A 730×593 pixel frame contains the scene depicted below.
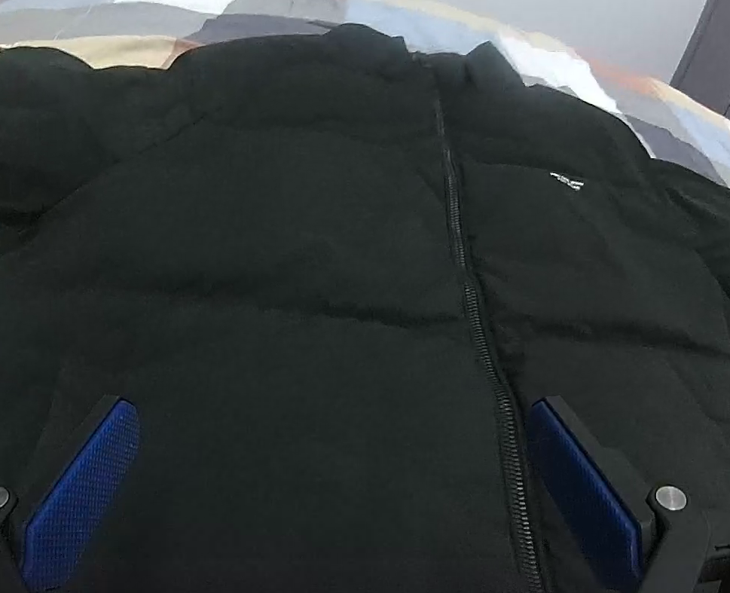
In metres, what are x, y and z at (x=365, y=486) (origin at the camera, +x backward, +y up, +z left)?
(-0.156, -0.068, -0.001)

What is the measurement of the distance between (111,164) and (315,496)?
0.230 metres

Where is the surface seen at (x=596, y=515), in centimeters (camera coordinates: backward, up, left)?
(-7.6, -4.3, -4.6)

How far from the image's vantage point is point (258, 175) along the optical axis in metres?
0.268

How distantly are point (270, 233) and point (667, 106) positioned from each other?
31.52 inches

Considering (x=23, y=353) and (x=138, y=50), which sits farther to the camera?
(x=138, y=50)

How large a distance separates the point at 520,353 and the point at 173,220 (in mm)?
193

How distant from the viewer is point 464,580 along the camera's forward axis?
0.447 ft

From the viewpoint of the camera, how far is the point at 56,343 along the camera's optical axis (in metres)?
0.176

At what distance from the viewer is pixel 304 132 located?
1.026ft

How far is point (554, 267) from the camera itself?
0.890 feet

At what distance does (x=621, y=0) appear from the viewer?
134.1 centimetres

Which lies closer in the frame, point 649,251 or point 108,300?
point 108,300

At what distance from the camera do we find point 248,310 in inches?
8.06

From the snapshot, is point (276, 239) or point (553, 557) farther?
point (276, 239)

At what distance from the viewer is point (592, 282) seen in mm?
267

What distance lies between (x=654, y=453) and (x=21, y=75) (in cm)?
44.8

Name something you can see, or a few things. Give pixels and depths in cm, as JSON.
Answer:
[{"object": "black puffer jacket", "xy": [311, 239], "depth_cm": 24.1}]
